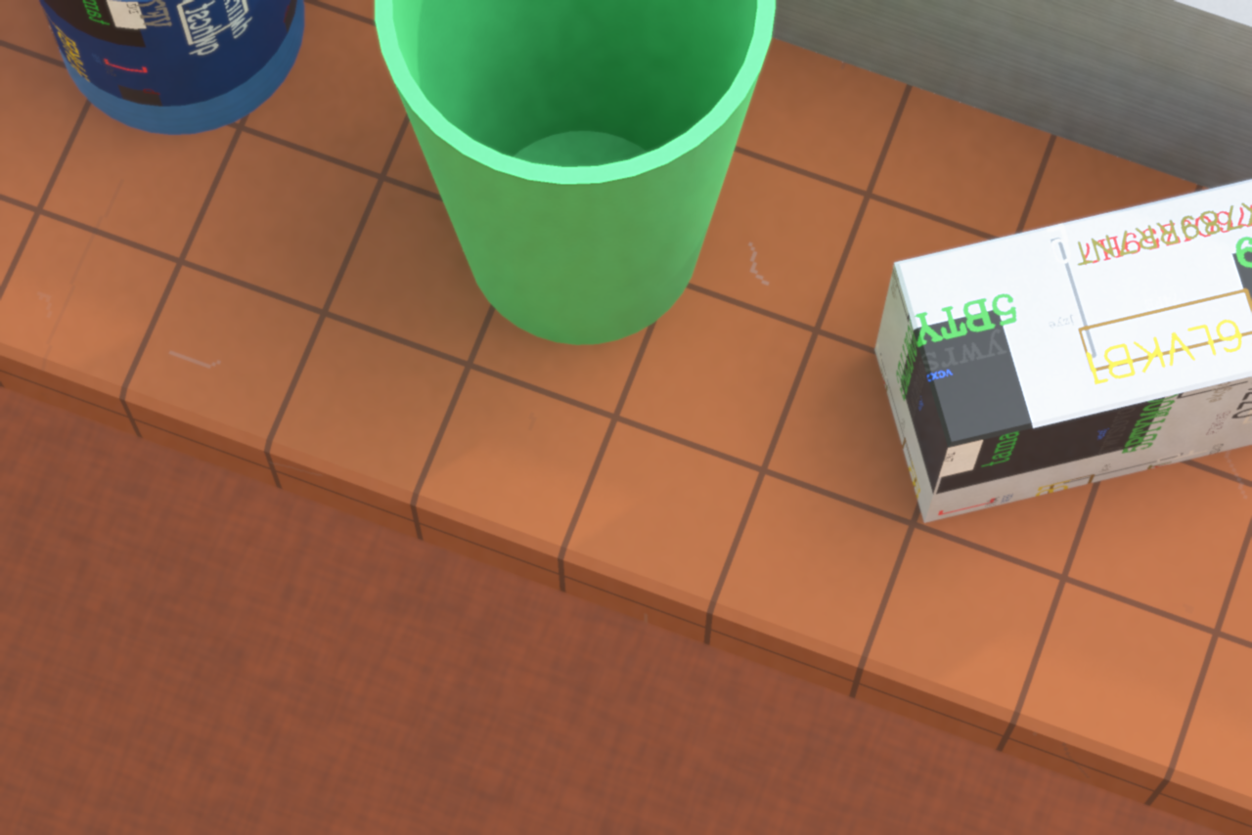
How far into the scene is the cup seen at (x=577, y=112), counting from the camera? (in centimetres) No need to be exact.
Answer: 66
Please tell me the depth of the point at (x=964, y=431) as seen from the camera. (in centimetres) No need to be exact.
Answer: 60
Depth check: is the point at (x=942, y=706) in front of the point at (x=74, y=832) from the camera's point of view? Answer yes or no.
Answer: yes
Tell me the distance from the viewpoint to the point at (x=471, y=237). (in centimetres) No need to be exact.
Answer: 61
